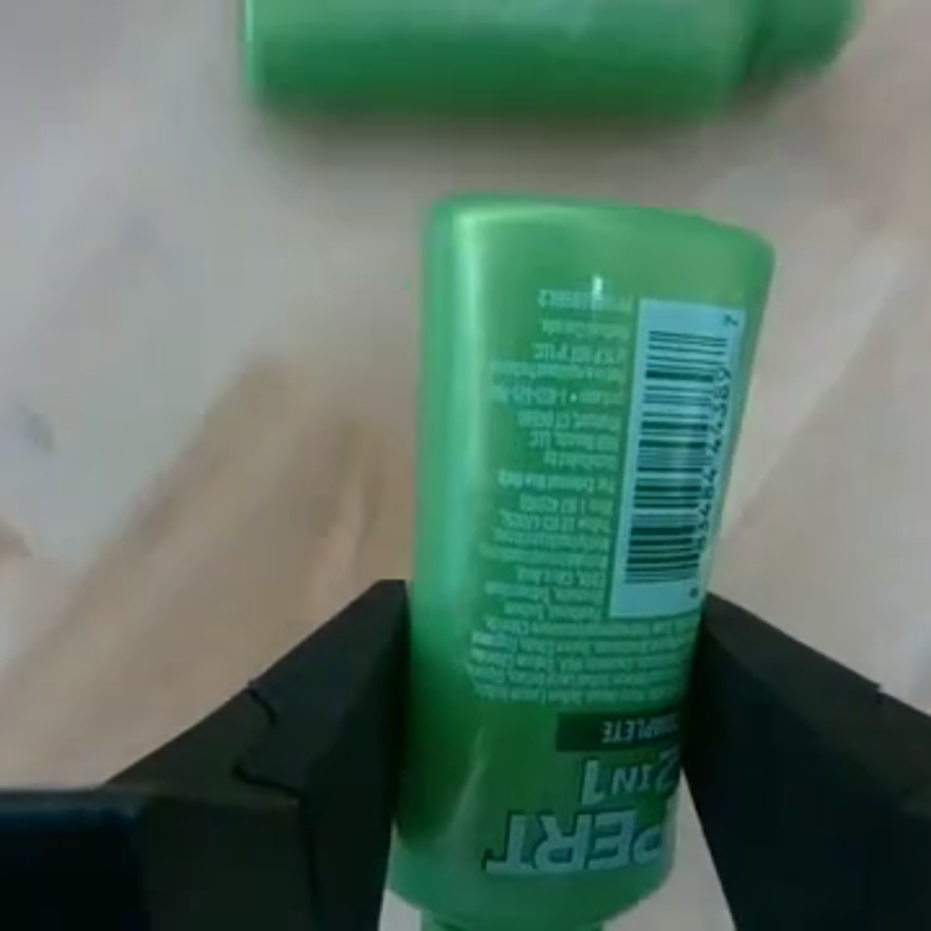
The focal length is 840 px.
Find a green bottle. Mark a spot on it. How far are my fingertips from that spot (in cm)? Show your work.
Where the fingertips would meet: pixel (537, 620), depth ≈ 11.0 cm
Green bottle: pixel (570, 518), depth ≈ 8.2 cm
Forward = object depth − fingertip depth = 8.2 − 11.0 = -2.8 cm
Right of the fingertips ≈ 0.1 cm
Down from the fingertips ≈ -1.5 cm
Distance = √(forward² + right² + down²) = √((-2.8)² + 0.1² + (-1.5)²) = 3.2 cm
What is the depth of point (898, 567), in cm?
15.6
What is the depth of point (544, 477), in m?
0.08
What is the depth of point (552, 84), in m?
0.13
